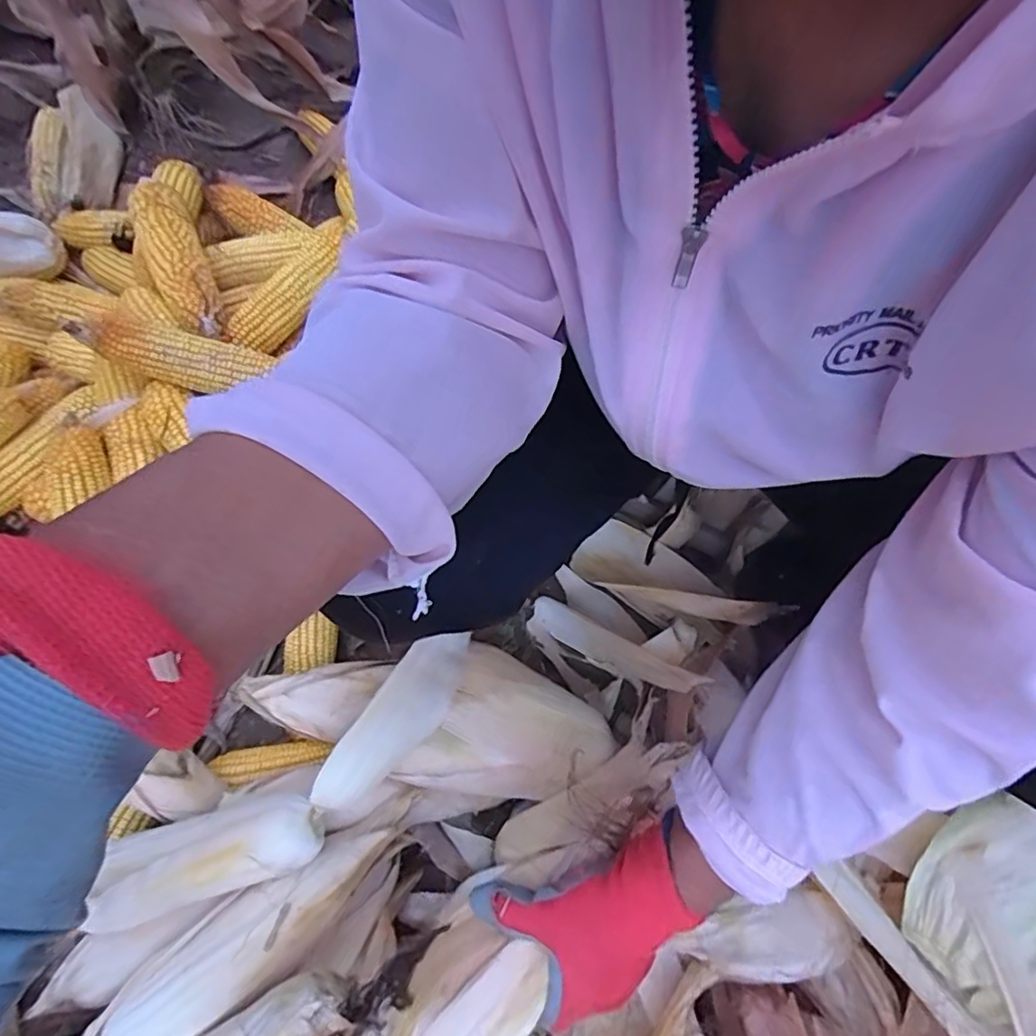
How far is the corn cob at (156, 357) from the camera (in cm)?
58.7
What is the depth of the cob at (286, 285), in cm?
66.9
